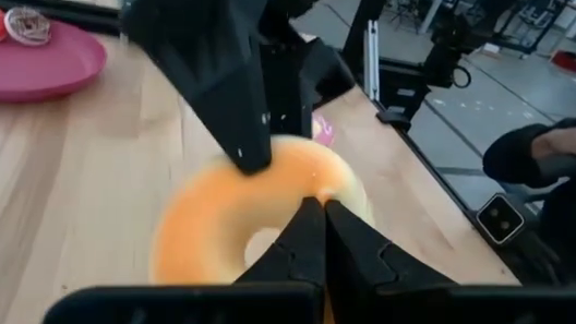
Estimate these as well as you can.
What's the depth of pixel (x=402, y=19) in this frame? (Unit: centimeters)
368 cm, roughly.

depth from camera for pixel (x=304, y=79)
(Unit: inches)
I'd say 7 in.

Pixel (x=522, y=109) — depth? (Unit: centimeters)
Estimated at 297 cm.

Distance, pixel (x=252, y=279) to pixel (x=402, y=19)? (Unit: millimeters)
About 4107 mm, straight-line.

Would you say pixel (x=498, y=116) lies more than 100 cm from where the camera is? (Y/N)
Y

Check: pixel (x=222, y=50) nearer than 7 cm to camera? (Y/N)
N

